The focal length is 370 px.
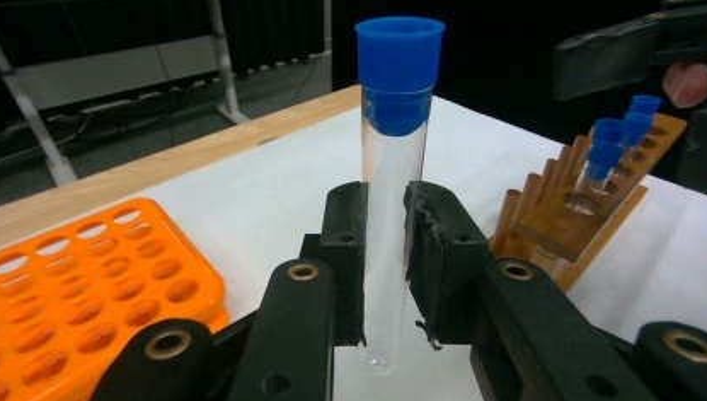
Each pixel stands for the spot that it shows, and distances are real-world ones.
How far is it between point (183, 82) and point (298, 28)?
82.6 cm

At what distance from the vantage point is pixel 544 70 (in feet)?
2.862

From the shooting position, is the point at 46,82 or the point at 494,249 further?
the point at 46,82

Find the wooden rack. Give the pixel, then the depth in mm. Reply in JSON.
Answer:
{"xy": [580, 219], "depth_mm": 214}

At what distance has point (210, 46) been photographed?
165.1cm

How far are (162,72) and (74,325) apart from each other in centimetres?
167.3

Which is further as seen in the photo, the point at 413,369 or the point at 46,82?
the point at 46,82

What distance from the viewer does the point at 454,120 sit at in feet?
1.663

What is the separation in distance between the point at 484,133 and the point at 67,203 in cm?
47.9

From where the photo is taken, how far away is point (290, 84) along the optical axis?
223.3 centimetres

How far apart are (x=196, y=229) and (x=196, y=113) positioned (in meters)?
1.767

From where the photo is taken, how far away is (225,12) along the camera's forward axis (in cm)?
202.9

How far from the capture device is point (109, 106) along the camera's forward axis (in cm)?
188.0

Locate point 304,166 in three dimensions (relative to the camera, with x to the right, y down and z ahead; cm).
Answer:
(-5.4, -3.7, 40.5)

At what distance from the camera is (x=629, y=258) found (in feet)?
1.018

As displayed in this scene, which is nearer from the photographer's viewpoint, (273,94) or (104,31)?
(104,31)

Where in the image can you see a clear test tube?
(389, 219)

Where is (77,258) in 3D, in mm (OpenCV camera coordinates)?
(-172, 36, 229)

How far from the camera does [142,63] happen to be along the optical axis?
4.981 feet
